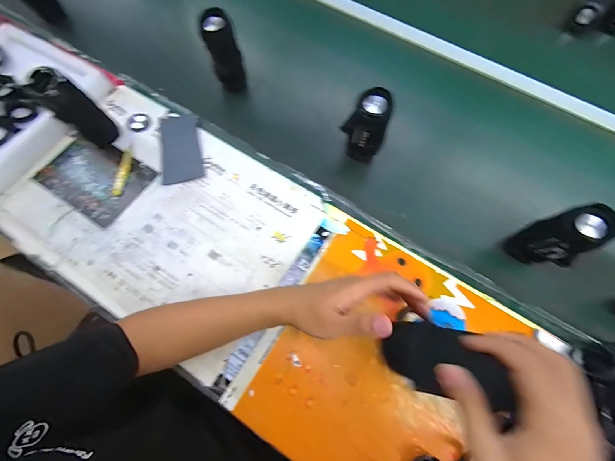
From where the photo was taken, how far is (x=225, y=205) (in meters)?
0.540

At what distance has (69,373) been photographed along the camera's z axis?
0.333 meters

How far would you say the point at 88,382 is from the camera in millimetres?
344

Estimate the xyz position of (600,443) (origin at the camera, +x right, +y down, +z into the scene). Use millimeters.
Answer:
(212, 154, 202)

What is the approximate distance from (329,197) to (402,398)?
1.168 ft

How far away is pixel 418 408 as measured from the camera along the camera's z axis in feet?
1.390

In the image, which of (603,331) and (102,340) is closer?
(102,340)

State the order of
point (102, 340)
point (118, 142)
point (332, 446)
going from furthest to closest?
point (118, 142)
point (332, 446)
point (102, 340)

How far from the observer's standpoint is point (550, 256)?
456 millimetres

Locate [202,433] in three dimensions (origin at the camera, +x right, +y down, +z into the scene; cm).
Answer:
(-16.7, 32.3, 44.2)

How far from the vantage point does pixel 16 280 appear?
1.792 ft

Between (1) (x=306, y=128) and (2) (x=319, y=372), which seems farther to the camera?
(1) (x=306, y=128)

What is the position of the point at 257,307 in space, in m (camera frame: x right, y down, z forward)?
(-0.064, 0.099, 0.356)

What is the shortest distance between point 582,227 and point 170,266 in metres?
0.651

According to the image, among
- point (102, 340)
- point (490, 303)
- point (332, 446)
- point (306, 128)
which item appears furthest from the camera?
point (306, 128)

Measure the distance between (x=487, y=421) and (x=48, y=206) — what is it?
0.724m

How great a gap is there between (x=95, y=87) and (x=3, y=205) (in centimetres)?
29.2

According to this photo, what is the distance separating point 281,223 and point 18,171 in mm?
519

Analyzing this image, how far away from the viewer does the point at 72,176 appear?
0.550 meters

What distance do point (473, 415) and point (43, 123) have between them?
791 millimetres

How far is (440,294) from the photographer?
48.5 cm

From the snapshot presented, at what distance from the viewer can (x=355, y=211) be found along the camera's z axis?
1.743ft

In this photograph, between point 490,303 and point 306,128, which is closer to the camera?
point 490,303
